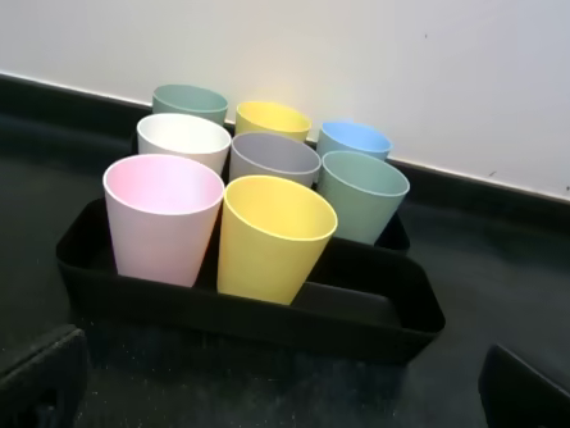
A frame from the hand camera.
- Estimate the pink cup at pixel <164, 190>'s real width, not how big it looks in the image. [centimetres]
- roughly 6.6 centimetres
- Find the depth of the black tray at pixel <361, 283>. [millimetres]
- roughly 363 millimetres
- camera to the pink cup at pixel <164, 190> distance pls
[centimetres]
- roughly 31.3 centimetres
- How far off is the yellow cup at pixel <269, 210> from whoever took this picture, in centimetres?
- roughly 33.4 centimetres
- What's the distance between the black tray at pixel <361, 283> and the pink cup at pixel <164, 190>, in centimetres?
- roughly 18.5 centimetres
